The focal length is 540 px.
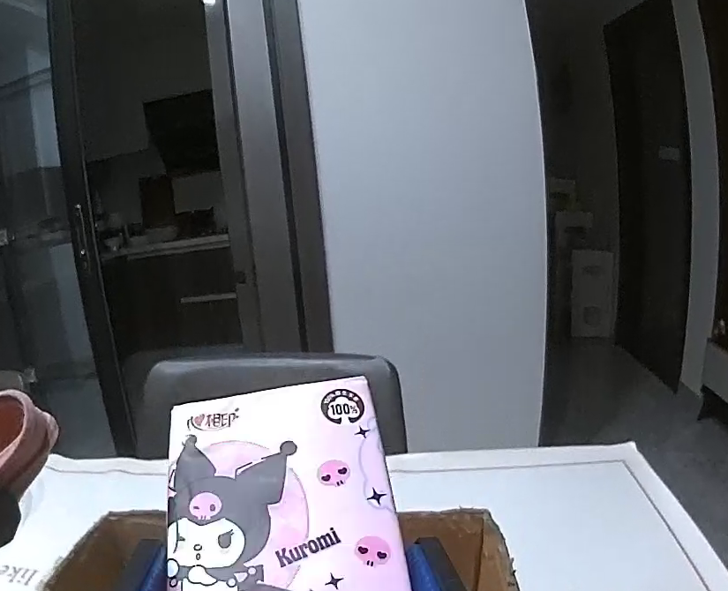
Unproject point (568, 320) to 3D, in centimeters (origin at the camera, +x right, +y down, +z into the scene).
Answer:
(131.9, 11.6, 334.3)

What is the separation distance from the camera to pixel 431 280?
4.614ft

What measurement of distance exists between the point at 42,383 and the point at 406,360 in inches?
48.96

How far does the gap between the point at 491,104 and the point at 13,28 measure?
4.919 feet

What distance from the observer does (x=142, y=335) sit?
3.425 metres

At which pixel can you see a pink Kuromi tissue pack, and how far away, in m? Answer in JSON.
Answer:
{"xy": [284, 532], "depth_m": 0.102}

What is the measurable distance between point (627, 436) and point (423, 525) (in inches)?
86.13

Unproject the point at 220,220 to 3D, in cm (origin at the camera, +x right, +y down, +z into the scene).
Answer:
(-95.3, -52.4, 358.9)

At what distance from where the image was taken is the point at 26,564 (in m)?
0.424

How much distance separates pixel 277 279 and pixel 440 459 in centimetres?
103.5

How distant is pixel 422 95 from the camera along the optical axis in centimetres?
131.1

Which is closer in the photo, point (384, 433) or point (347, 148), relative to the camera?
point (384, 433)

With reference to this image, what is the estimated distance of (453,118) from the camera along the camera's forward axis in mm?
1319

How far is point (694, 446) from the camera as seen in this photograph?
1.956 m

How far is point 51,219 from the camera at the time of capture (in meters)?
1.525

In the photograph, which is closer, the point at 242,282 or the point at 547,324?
the point at 547,324

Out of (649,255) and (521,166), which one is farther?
(649,255)

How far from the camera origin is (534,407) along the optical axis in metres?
1.468
